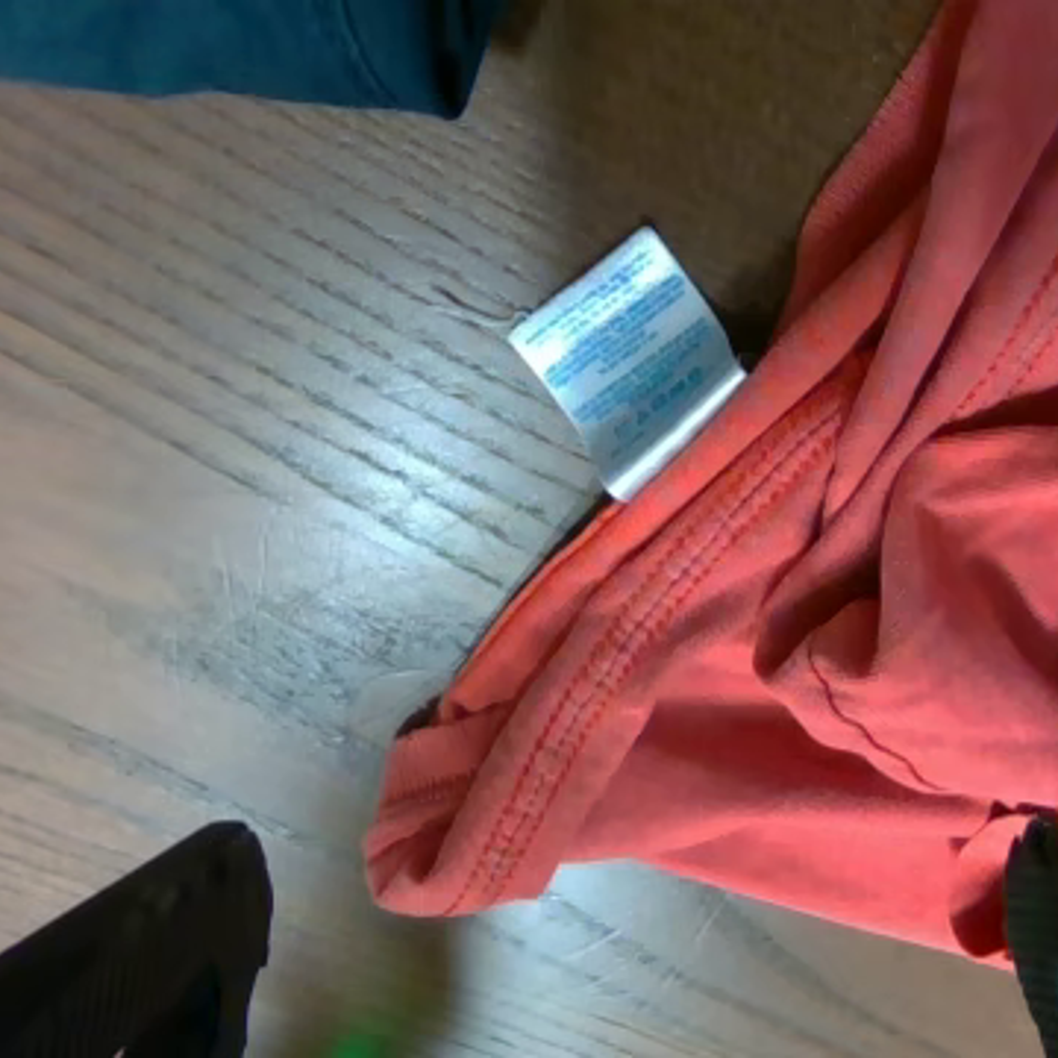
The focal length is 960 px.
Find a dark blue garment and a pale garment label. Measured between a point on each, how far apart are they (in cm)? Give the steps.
Dark blue garment: pixel (354, 54), depth ≈ 12.2 cm
Pale garment label: pixel (621, 342), depth ≈ 17.1 cm
Gap in the image plane ≈ 4.4 cm
Depth gap = 17.1 - 12.2 = 4.9 cm
Total distance = sqrt(gap in the image plane^2 + depth gap^2) = sqrt(4.4^2 + 4.9^2) = 6.6 cm
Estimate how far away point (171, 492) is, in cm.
18.4
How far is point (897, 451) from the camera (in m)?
0.16
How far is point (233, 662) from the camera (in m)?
0.20
